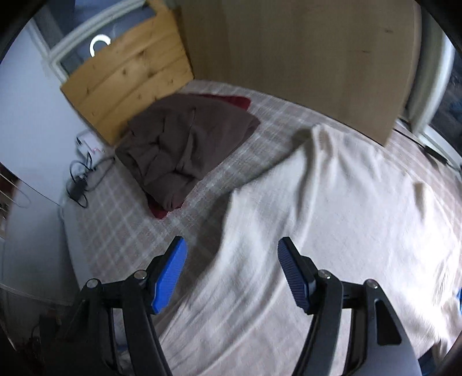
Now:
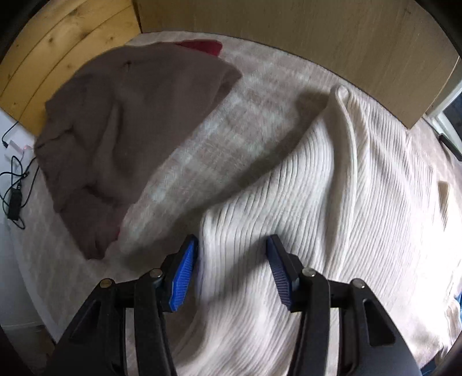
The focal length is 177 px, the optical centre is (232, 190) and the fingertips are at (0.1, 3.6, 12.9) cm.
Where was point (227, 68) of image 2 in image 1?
[252, 117]
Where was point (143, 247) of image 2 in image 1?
[197, 211]
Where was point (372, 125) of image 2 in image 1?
[343, 146]
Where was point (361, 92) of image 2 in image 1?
[342, 126]
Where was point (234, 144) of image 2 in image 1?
[253, 160]
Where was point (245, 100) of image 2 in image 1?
[262, 136]
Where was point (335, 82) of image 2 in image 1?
[323, 120]
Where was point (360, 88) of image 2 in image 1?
[342, 122]
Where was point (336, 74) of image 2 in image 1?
[325, 115]
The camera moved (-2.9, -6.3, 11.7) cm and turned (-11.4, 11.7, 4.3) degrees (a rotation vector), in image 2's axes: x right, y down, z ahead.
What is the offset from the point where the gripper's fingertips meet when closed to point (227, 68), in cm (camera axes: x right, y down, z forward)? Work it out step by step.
Match in image 1: (252, 117)
Lens distortion: too large to triangulate
Estimated depth ≈ 13.7 cm
Right of the camera ≈ -0.4 cm
Down from the camera ≈ -11.5 cm
From the fingertips = (right, down, depth) − fingertips = (-0.4, -11.5, 13.7) − (0.1, 3.6, 12.9) = (-0.5, -15.1, 0.8) cm
Between the fingers? no
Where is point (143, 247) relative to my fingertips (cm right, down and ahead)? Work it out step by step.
Match in image 1: (197, 211)
Lens distortion: too large to triangulate
Estimated depth ≈ 13.5 cm
Right of the camera ≈ -7.7 cm
Down from the camera ≈ 4.9 cm
From the fingertips = (right, down, depth) − fingertips = (-7.7, 4.9, 13.5) − (0.1, 3.6, 12.9) = (-7.8, 1.3, 0.6) cm
Between the fingers? no
